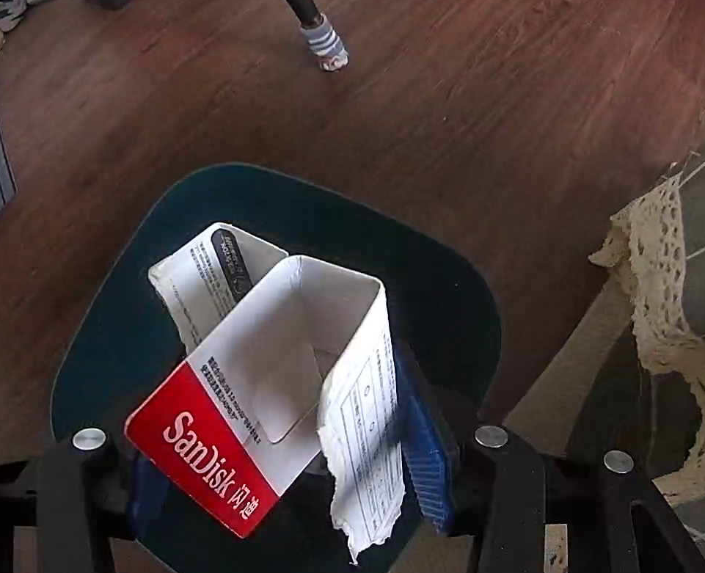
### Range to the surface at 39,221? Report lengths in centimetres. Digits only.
62.7

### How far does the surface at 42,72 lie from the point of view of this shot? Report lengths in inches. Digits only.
30.0

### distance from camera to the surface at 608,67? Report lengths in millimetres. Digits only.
569

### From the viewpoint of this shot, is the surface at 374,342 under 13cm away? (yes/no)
Yes

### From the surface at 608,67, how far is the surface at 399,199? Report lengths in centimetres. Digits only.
42.0

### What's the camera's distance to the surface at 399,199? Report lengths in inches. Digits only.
21.8

